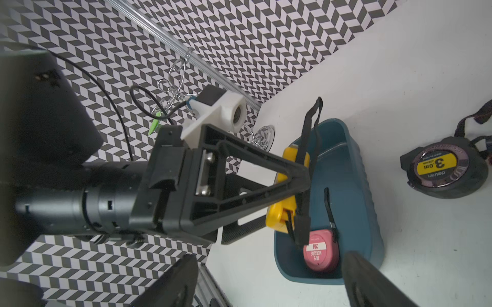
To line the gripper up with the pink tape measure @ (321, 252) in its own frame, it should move 10.0 centimeters right and 15.1 centimeters down.
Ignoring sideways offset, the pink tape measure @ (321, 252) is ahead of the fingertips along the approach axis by 11.4 centimeters.
